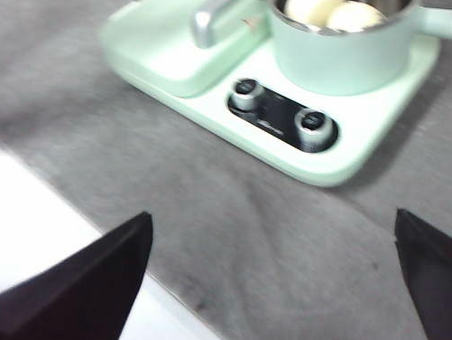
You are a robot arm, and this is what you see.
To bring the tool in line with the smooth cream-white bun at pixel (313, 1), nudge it right.
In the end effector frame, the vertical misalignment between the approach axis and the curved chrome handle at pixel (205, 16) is one inch up.
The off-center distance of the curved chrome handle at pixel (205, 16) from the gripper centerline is three inches to the left.
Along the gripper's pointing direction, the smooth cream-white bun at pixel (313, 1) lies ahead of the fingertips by fourteen inches.
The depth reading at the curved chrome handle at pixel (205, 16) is seventeen inches.
